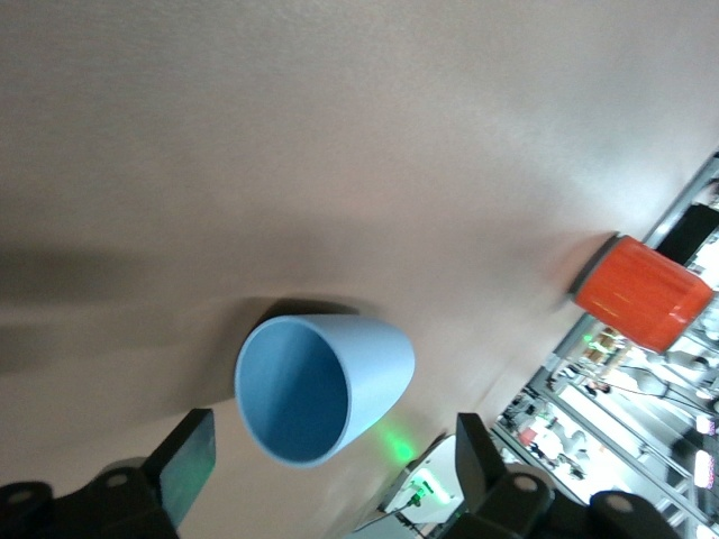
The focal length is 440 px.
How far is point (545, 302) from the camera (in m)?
0.791
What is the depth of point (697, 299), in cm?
68.9
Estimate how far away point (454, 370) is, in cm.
61.2
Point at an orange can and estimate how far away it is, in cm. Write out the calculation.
Position in the image: (644, 294)
Opposite edges: (616, 330), (663, 256)
Size in pixels = sqrt((663 - 616)**2 + (330 - 256)**2) = 88 px
Actual size ~ 15.0 cm
Depth = focal length * actual size / size in pixels = 440 * 15.0 / 88 = 75.0 cm
